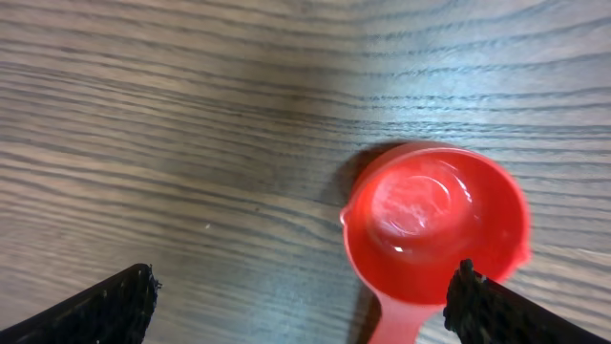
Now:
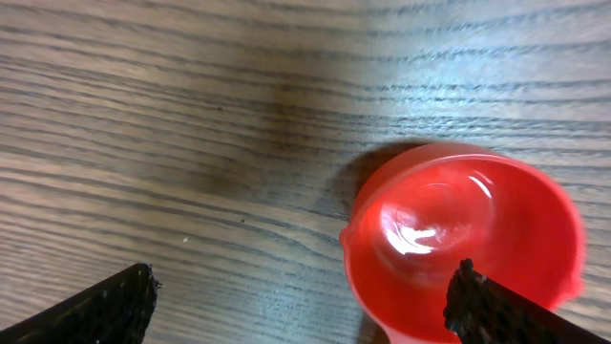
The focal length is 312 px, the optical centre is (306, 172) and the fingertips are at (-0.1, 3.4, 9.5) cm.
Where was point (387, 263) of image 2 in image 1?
[379, 243]
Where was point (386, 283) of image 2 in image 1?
[378, 259]
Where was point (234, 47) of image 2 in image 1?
[253, 64]
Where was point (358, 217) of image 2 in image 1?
[354, 201]
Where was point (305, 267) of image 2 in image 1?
[310, 249]
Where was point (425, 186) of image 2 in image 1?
[410, 178]
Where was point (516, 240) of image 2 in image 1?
[482, 223]
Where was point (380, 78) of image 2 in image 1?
[372, 90]
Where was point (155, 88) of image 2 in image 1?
[185, 97]
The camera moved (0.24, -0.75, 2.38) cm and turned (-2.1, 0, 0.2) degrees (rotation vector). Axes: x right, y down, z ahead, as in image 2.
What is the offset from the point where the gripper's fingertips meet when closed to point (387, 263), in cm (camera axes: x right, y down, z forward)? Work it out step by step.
In image 1: (379, 243)
Lens distortion: small
With the camera's turn undone = (379, 243) rotated by (2.1, 0, -0.2) degrees = (379, 231)
Parallax in y = 231 - 263 = -32 px
Pixels from centre = 231 - 172 = 59 px
Depth = (focal length · move down - pixels from centre · move ahead) / parallax = (312 · (-0.75) - 59 · 2.38) / (-32) = (-234 - 140.42) / (-32) = -374.42 / (-32) = 11.7 cm
Right of the camera = (x - centre x) · depth / focal length = (387 - 306) · 11.7 / 312 = 3.0 cm
Down from the camera = (y - centre y) · depth / focal length = (263 - 172) · 11.7 / 312 = 3.4 cm
Offset = (right, down, depth) - fingertips = (3.0, 3.4, 11.7) - (-0.1, 3.4, 9.5) = (3.1, 0.0, 2.2) cm
Between the fingers? no
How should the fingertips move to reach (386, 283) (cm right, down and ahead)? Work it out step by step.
In image 1: (378, 259)
Lens distortion: small
With the camera's turn undone = (378, 259) rotated by (2.1, 0, -0.2) degrees = (378, 247)
Parallax in y = 247 - 283 = -36 px
Pixels from centre = 247 - 172 = 75 px
Depth = (focal length · move down - pixels from centre · move ahead) / parallax = (312 · (-0.75) - 75 · 2.38) / (-36) = (-234 - 178.5) / (-36) = -412.5 / (-36) = 11.5 cm
Right of the camera = (x - centre x) · depth / focal length = (386 - 306) · 11.5 / 312 = 2.9 cm
Down from the camera = (y - centre y) · depth / focal length = (283 - 172) · 11.5 / 312 = 4.1 cm
Offset = (right, down, depth) - fingertips = (2.9, 4.1, 11.5) - (-0.1, 3.4, 9.5) = (3.0, 0.7, 2.0) cm
Between the fingers? maybe
